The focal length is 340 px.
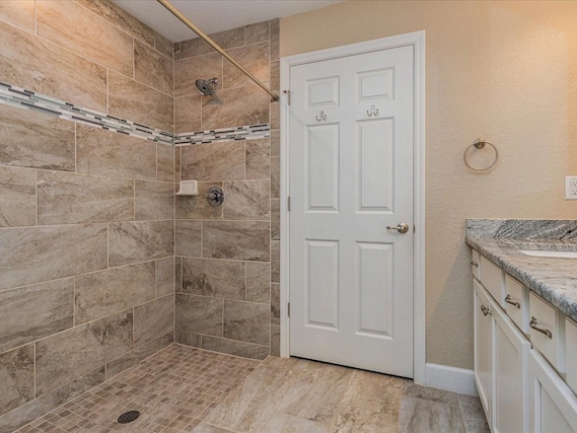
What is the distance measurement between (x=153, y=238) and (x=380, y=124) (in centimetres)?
184

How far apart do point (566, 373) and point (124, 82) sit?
8.89 feet

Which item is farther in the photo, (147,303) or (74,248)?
(147,303)

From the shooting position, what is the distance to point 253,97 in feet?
8.22

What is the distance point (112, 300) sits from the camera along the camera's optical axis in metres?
2.25

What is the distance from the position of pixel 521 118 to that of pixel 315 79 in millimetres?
1272

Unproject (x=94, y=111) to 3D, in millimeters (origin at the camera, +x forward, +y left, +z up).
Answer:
(2140, 1226, 668)

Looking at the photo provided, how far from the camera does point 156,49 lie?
261cm

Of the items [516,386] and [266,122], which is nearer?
[516,386]

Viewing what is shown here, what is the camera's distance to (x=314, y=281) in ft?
7.75

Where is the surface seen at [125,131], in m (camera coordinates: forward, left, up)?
(2.34, 1.13, 0.59)

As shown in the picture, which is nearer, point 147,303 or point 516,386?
point 516,386

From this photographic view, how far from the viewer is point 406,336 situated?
2.12 m

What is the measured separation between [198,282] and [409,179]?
1.76m

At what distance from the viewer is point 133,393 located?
2065 mm

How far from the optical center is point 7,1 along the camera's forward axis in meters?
1.71

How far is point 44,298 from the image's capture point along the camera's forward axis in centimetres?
187

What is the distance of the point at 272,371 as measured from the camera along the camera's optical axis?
7.37 feet

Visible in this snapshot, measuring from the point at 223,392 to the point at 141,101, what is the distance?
6.80ft

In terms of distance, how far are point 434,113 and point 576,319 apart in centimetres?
158

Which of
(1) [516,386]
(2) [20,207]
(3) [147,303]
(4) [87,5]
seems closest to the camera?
(1) [516,386]

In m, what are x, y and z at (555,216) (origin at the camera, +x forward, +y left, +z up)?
(1.83, -1.46, 0.00)

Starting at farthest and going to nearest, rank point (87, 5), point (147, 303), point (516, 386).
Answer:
point (147, 303) > point (87, 5) > point (516, 386)
